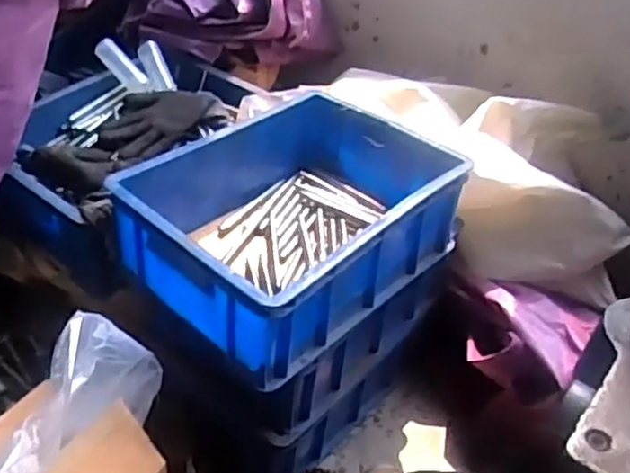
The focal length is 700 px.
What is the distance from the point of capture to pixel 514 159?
1058 millimetres

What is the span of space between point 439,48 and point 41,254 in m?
0.820

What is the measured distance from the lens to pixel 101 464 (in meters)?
0.712

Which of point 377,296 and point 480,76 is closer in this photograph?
point 377,296

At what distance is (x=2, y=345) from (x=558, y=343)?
801 mm

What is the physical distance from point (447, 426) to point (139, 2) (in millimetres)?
888

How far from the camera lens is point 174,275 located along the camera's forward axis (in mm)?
800

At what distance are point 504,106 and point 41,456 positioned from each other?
2.675 ft

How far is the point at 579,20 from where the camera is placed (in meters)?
1.190

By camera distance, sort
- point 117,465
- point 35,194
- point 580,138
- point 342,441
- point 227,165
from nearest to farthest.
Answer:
point 117,465 < point 35,194 < point 227,165 < point 342,441 < point 580,138

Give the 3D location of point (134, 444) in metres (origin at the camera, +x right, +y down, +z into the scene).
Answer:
(-0.191, 0.220, 0.739)

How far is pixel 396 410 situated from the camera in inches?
44.90

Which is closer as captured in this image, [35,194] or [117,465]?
[117,465]

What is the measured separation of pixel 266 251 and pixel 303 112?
0.236 meters

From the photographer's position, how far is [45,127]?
1.085 m

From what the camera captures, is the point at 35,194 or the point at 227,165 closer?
the point at 35,194

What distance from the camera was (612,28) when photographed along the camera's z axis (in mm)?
1153

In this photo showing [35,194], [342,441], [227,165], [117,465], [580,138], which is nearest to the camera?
[117,465]

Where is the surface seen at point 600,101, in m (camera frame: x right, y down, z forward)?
(0.490, -0.233, 1.228)

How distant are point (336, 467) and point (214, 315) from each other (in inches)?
15.47

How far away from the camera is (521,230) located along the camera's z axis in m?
1.096

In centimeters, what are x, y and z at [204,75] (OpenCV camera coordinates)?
(-18.3, -26.6, 115.2)

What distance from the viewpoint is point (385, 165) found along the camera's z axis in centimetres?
104.9
